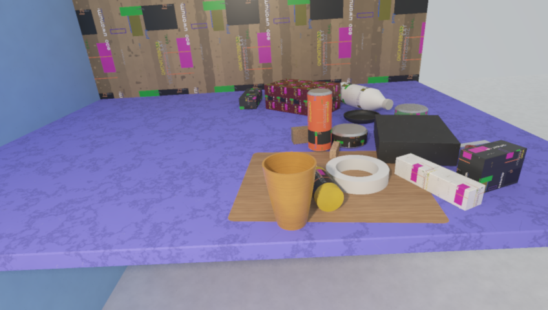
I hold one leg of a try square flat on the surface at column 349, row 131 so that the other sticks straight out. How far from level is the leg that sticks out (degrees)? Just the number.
89
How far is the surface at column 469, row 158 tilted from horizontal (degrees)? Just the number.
90
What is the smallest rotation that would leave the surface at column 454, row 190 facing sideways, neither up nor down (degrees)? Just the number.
0
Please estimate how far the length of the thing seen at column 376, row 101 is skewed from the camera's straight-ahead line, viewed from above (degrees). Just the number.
26
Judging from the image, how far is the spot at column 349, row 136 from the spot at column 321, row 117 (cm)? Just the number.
8.2
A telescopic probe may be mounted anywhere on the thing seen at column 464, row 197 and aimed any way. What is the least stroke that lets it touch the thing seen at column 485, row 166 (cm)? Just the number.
1.9
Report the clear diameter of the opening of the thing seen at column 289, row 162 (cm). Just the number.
7.0
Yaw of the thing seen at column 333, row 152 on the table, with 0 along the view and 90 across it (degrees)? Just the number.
20
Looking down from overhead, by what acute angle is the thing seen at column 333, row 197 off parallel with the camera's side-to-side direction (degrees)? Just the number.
79
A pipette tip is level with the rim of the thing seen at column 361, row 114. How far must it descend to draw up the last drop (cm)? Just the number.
1.2
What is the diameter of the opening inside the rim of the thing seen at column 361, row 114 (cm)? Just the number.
9.4
